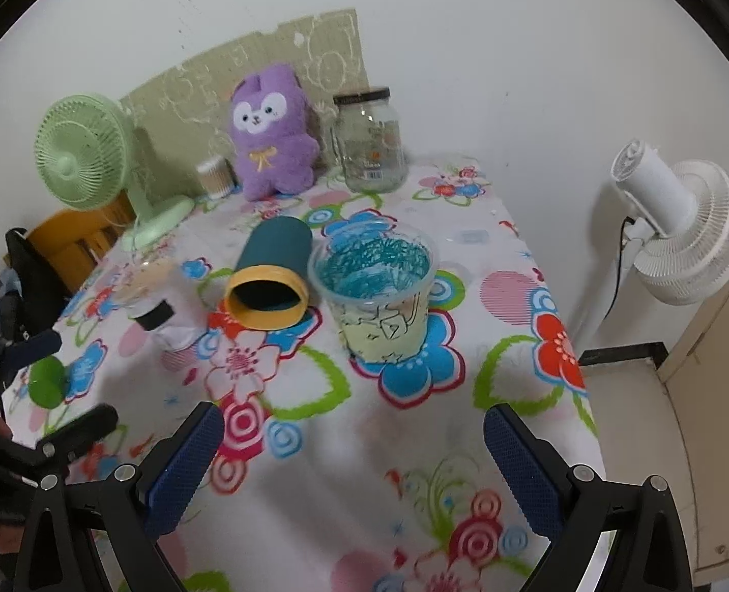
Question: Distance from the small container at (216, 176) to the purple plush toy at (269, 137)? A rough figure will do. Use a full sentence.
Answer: The segment joining the purple plush toy at (269, 137) and the small container at (216, 176) has a length of 167 mm.

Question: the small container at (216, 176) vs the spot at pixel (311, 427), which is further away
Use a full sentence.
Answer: Of the small container at (216, 176) and the spot at pixel (311, 427), the one sitting further away is the small container at (216, 176).

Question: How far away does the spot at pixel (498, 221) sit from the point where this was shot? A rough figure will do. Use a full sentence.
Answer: Measured from the camera, the spot at pixel (498, 221) is 326 mm away.

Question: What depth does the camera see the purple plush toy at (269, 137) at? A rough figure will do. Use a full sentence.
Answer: The image puts the purple plush toy at (269, 137) at a depth of 406 mm.

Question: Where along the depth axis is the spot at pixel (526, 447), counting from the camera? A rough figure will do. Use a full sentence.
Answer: The spot at pixel (526, 447) lies at roughly 76 mm from the camera.

